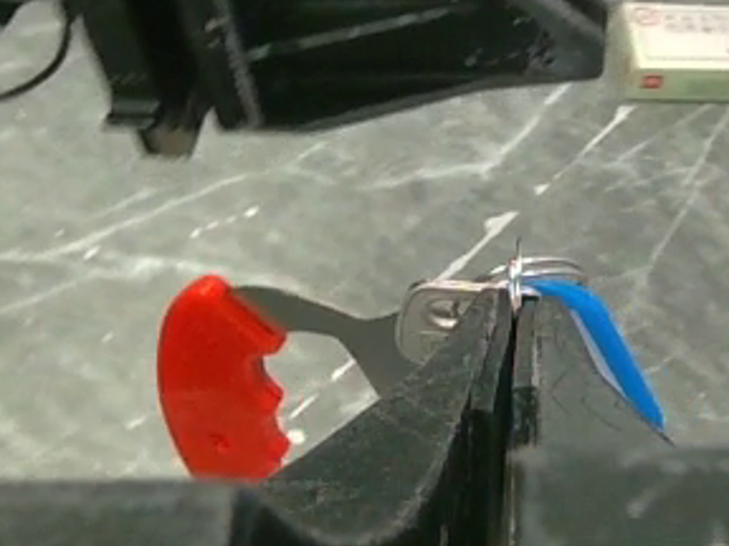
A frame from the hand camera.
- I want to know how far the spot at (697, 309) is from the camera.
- 54.9 cm.
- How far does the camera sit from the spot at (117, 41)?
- 19.8 cm.
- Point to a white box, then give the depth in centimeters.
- (707, 49), 59.1 cm
